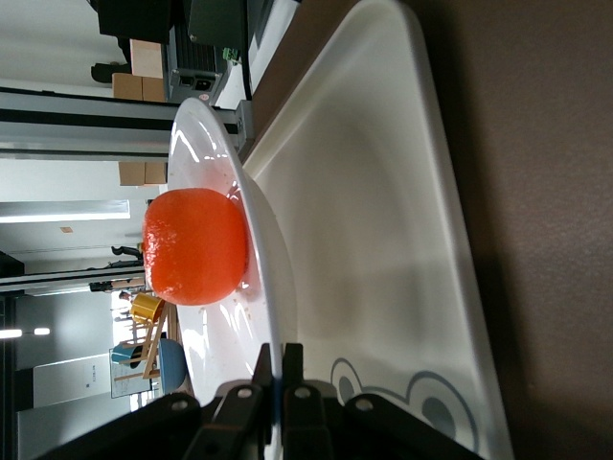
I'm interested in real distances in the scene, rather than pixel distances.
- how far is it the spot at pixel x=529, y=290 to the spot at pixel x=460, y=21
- 8.9 centimeters
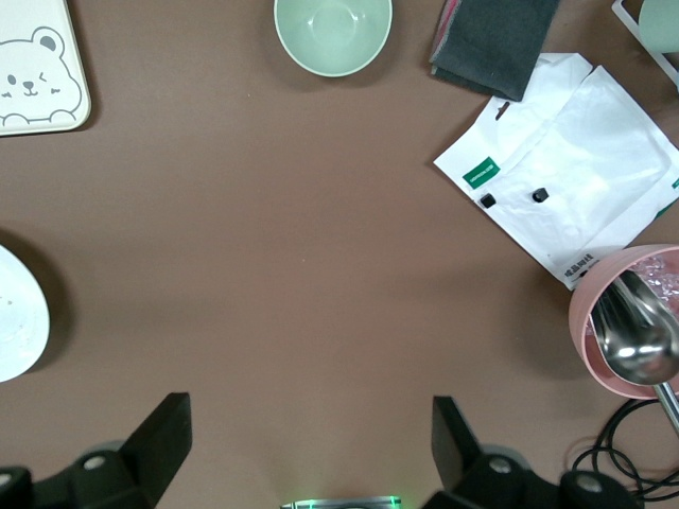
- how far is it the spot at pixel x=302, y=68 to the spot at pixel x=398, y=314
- 33.7 centimeters
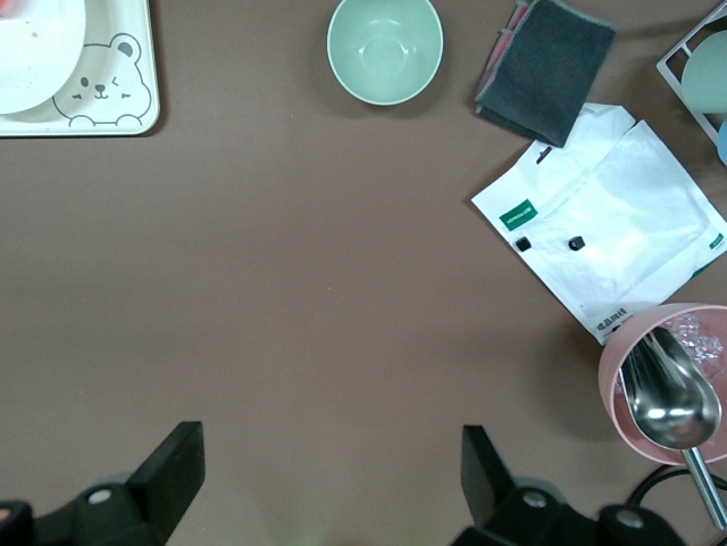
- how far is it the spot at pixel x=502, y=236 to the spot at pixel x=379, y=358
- 22.3 centimeters
